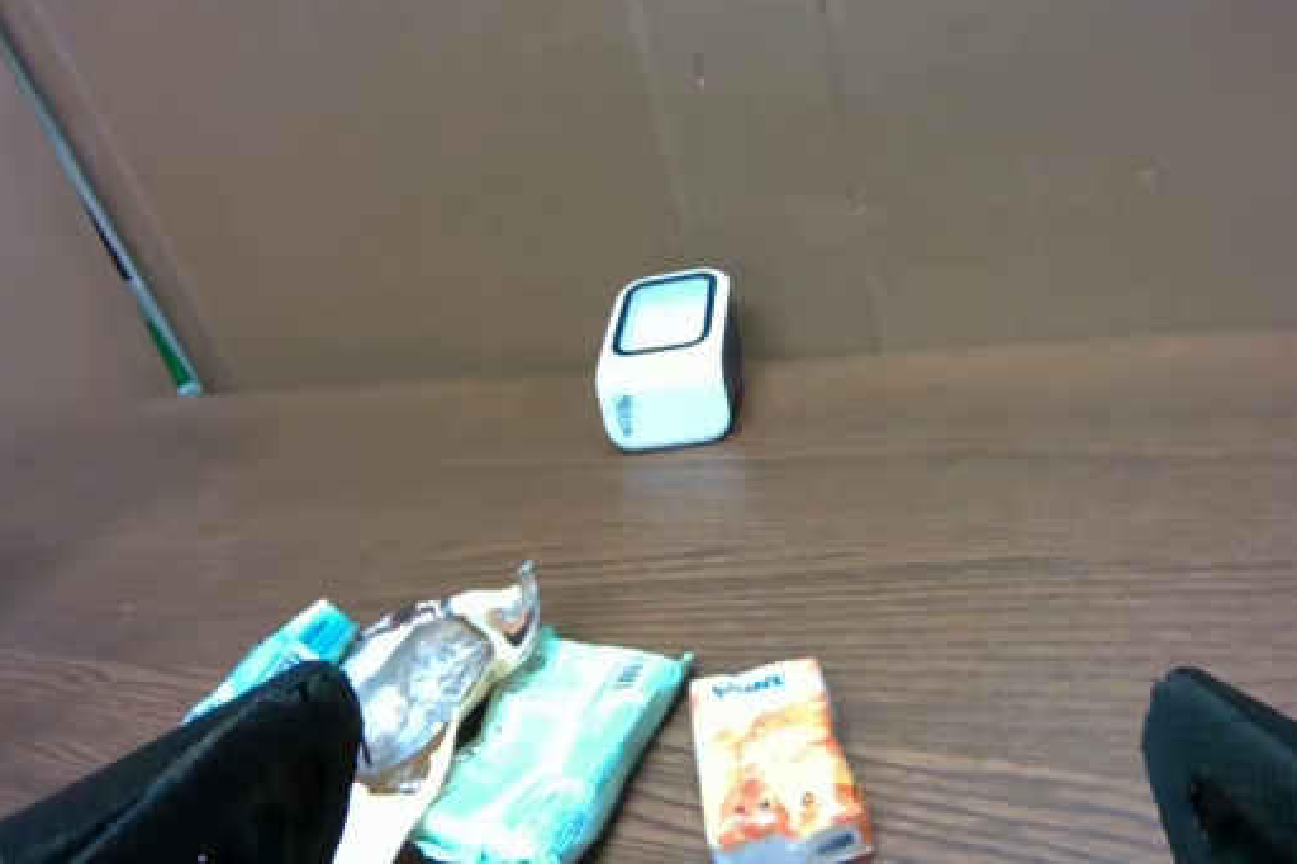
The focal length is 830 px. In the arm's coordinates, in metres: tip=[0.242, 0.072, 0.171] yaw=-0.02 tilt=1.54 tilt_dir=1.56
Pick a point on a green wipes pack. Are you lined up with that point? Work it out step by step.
Green wipes pack: at (525, 801)
Spot straight below the gripper: below the image
Offset right in the image ≈ -0.115 m
Offset up in the image ≈ 0.123 m
Image right, in the arm's axes = (cos(yaw), sin(yaw)) = (cos(-0.02), sin(-0.02)) = (1.000, -0.020)
Image up, in the arm's axes = (-sin(yaw), cos(yaw)) = (0.020, 1.000)
Move = offset right * image right + offset up * image up = -0.115 * (1.000, -0.020) + 0.123 * (0.020, 1.000) = (-0.113, 0.125) m
Target = tip + move = (0.242, 0.072) + (-0.113, 0.125) = (0.129, 0.197) m
Distance to move = sqrt((-0.113)^2 + 0.125^2) = 0.169 m
Lined up (within 0.02 m)? 0.169 >= 0.02, so no
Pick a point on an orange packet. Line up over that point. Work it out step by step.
Orange packet: at (784, 809)
Spot straight below the gripper: below the image
Offset right in the image ≈ -0.024 m
Offset up in the image ≈ 0.108 m
Image right, in the arm's axes = (cos(yaw), sin(yaw)) = (cos(-0.02), sin(-0.02)) = (1.000, -0.020)
Image up, in the arm's axes = (-sin(yaw), cos(yaw)) = (0.020, 1.000)
Move = offset right * image right + offset up * image up = -0.024 * (1.000, -0.020) + 0.108 * (0.020, 1.000) = (-0.022, 0.108) m
Target = tip + move = (0.242, 0.072) + (-0.022, 0.108) = (0.220, 0.180) m
Distance to move = sqrt((-0.022)^2 + 0.108^2) = 0.110 m
Lined up already (within 0.02 m)? 0.110 >= 0.02, so no
